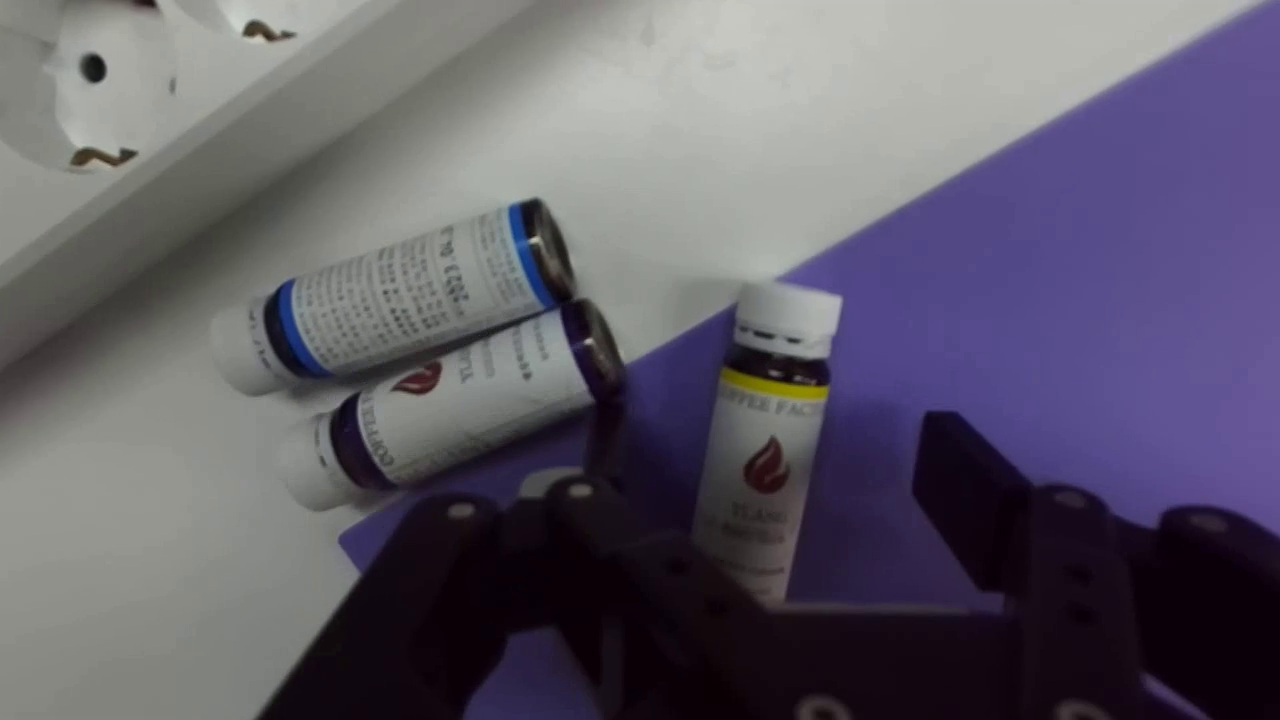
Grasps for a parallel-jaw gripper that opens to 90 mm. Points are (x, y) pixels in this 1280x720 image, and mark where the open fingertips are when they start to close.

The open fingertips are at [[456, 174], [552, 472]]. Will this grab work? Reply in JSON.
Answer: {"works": true}

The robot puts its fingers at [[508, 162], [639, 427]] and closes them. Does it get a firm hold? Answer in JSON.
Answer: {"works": true}

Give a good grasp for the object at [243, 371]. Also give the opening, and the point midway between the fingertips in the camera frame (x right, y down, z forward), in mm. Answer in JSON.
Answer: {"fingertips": [[364, 203], [497, 491]], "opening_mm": 74, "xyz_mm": [-50, -3, 172]}

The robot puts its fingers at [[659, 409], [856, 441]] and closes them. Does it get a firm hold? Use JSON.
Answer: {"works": true}

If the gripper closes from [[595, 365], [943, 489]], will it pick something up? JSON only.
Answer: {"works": false, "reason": "blocked"}

